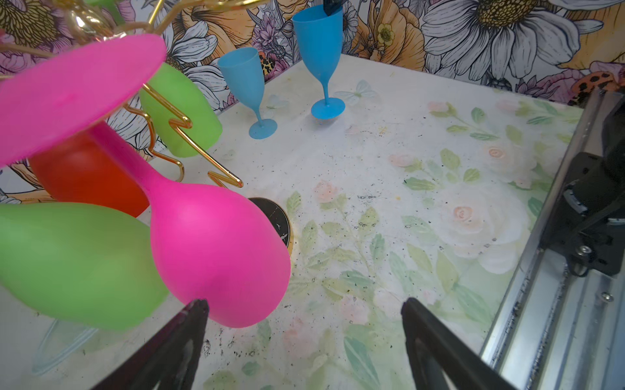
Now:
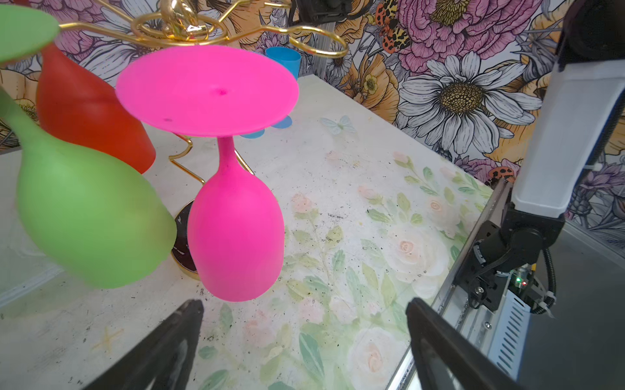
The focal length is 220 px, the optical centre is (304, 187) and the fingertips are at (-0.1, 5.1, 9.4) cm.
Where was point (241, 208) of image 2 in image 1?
[187, 226]
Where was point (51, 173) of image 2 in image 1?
[9, 240]
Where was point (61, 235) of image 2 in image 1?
[45, 295]
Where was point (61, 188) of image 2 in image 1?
[22, 252]
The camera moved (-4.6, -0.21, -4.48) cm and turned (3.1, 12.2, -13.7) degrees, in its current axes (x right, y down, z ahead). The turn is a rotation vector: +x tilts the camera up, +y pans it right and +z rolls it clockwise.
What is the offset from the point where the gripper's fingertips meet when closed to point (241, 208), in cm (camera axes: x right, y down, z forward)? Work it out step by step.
In image 1: (187, 226)
Lens distortion: small
Without the rotation = (187, 226) rotated by (-3.1, -12.2, 13.7) degrees = (108, 206)
Disparity in x = 108 - 241 = -133 px
Pixels from centre = 108 - 304 = -196 px
Depth = (focal length * move right - pixels from centre * move ahead) / disparity = (220 * (-4.6) - (-196) * (-4.48)) / (-133) = (-1012 - 878.08) / (-133) = -1890.08 / (-133) = 14.2 cm
Right of the camera ≈ -4.1 cm
Down from the camera ≈ 1.2 cm
Offset = (right, down, depth) - fingertips = (-4.1, 1.2, 14.2) - (-0.1, 5.1, 9.4) = (-4.0, -3.9, 4.8) cm
Between the fingers? no
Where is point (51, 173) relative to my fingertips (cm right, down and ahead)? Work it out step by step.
In image 1: (9, 240)
Lens distortion: small
Without the rotation = (9, 240) rotated by (-3.1, -12.2, 13.7) degrees = (-192, 167)
Disparity in x = -192 - 51 = -243 px
Pixels from centre = -192 - 304 = -496 px
Depth = (focal length * move right - pixels from centre * move ahead) / disparity = (220 * (-4.6) - (-496) * (-4.48)) / (-243) = (-1012 - 2222.08) / (-243) = -3234.08 / (-243) = 13.3 cm
Right of the camera = (x - centre x) * depth / focal length = (51 - 304) * 13.3 / 220 = -15.3 cm
Down from the camera = (y - centre y) * depth / focal length = (173 - 187) * 13.3 / 220 = -0.8 cm
Offset = (right, down, depth) - fingertips = (-15.3, -0.8, 13.3) - (-0.1, 5.1, 9.4) = (-15.2, -5.9, 3.9) cm
Between the fingers? no
